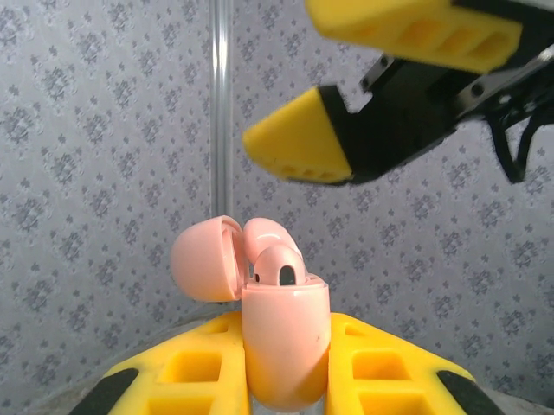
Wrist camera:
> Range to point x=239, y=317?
8.4 centimetres
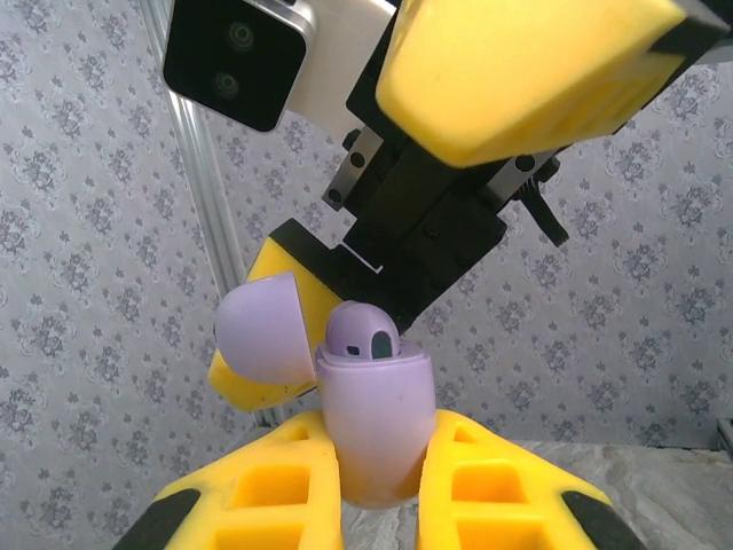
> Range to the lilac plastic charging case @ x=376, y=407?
7.3 centimetres
